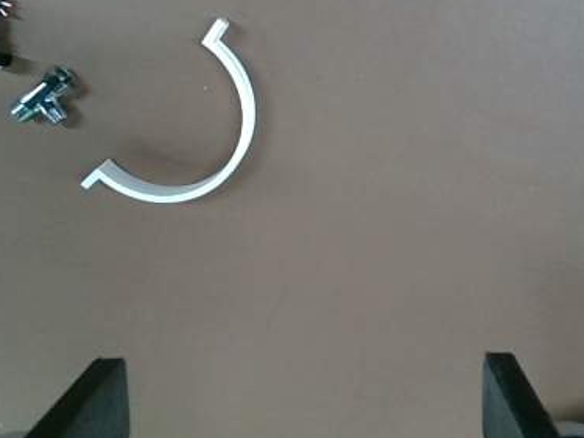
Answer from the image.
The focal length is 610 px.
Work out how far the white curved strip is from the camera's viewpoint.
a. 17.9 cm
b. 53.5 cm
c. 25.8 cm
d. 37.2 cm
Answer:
b
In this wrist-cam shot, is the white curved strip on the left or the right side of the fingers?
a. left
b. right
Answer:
a
